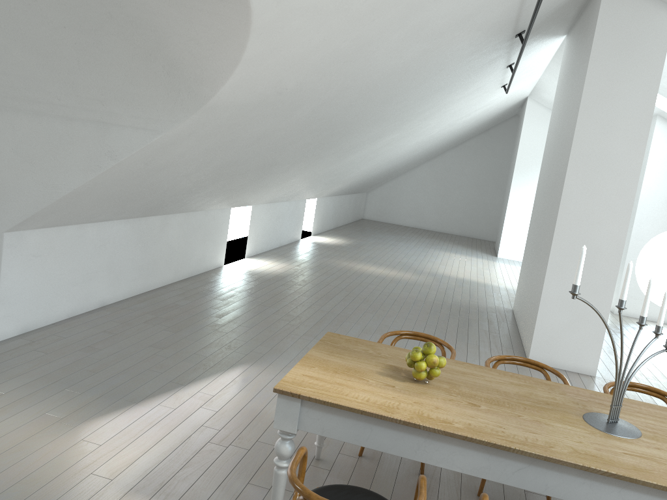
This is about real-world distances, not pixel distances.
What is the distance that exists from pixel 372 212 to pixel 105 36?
54.1ft

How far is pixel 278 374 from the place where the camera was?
4902 mm

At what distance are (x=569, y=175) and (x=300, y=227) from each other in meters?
7.32

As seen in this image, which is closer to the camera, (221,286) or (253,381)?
(253,381)

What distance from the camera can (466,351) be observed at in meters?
6.40

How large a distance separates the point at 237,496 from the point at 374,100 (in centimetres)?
450

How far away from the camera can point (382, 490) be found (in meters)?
3.39

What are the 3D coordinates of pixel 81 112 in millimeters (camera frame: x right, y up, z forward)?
(-1852, 884, 4236)

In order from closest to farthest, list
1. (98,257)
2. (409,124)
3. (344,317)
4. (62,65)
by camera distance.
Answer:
(62,65) < (98,257) < (344,317) < (409,124)

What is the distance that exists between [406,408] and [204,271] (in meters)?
6.04

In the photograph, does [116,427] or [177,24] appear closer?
[177,24]

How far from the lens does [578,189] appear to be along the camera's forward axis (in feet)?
19.9

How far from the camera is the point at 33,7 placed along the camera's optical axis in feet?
11.3

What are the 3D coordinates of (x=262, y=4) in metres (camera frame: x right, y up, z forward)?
(-0.36, 1.17, 2.96)

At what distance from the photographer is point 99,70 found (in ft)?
12.7

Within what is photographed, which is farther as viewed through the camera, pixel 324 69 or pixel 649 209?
pixel 649 209

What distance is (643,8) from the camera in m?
5.78

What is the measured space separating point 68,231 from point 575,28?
660cm

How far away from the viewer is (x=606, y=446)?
2.57 m

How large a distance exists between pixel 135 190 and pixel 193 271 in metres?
2.84

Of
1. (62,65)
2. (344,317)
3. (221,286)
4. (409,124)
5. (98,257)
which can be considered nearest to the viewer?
(62,65)

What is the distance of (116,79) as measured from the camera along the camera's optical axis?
3.93 m

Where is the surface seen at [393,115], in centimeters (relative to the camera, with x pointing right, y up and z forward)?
(81, 160, 788)
